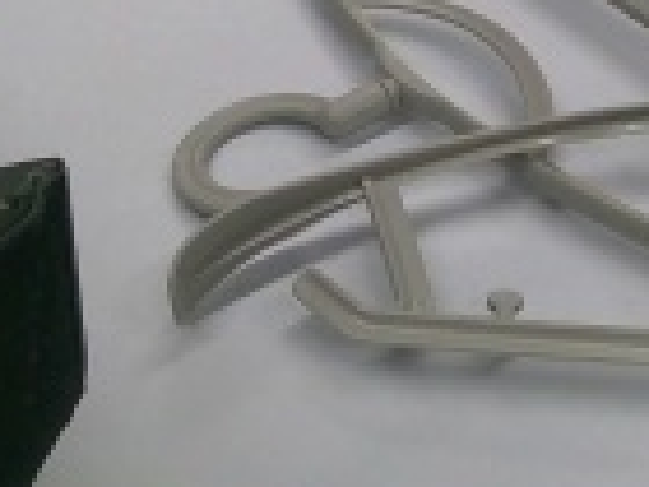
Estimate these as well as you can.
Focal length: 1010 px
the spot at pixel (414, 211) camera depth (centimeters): 33
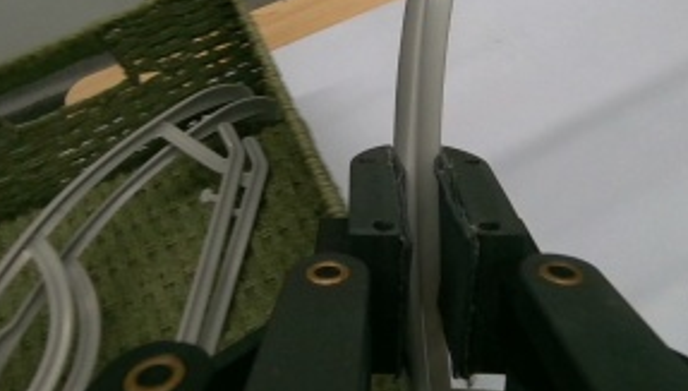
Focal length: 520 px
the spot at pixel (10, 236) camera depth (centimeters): 37
